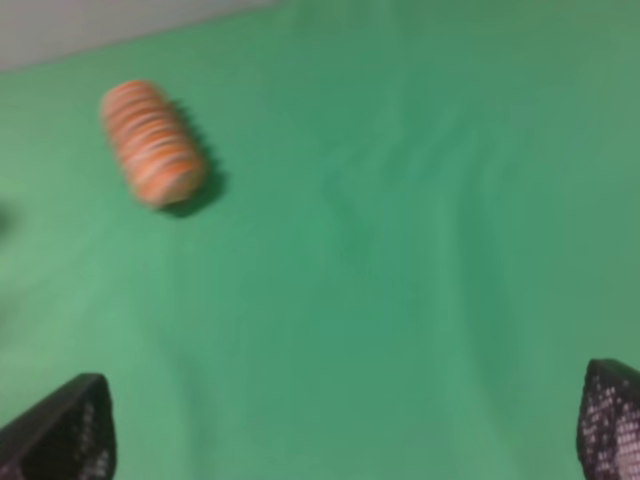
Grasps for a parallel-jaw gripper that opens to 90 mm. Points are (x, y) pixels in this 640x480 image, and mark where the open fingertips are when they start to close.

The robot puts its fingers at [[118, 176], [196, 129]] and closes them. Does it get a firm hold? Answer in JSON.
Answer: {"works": true}

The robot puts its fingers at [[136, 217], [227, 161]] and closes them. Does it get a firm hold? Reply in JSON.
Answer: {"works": false, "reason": "off_balance"}

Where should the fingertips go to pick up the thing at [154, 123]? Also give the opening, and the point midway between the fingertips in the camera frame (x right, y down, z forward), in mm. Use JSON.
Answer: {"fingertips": [[113, 172], [198, 127]], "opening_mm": 84, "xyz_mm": [-142, -82, 532]}

